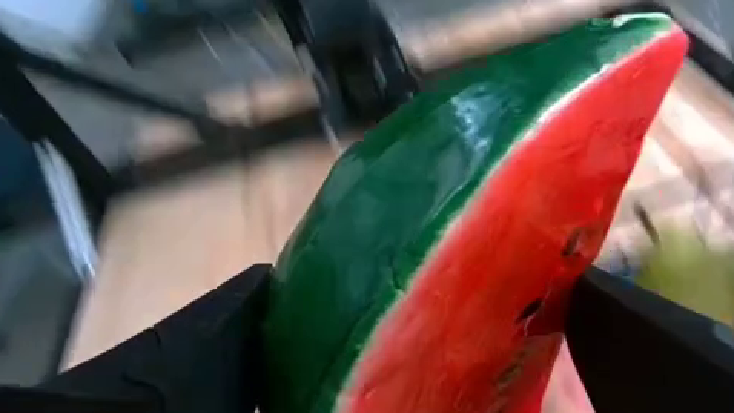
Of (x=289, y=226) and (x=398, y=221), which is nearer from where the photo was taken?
(x=398, y=221)

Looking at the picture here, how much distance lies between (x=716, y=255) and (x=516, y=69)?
10.30 inches

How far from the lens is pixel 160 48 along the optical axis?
2.880 ft

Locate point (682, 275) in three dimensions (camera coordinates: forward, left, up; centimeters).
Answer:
(26.7, -17.2, -3.8)

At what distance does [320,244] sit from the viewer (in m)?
0.079

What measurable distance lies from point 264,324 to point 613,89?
0.070 metres

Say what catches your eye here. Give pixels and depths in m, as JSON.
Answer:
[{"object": "watermelon slice", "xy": [472, 249], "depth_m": 0.070}]

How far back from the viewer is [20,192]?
2.264 ft

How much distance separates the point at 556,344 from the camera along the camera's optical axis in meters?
0.099

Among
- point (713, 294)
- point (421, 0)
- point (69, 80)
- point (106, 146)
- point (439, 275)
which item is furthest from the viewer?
point (421, 0)

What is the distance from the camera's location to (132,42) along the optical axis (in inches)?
33.58

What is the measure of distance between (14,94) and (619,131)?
2.024ft

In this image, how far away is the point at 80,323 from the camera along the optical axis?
0.524 meters

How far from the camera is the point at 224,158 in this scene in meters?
0.630

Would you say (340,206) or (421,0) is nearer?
(340,206)

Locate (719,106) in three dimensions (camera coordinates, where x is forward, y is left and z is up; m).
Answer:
(0.488, -0.355, 0.101)

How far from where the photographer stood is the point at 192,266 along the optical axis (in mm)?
537

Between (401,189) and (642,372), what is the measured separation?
0.153 feet
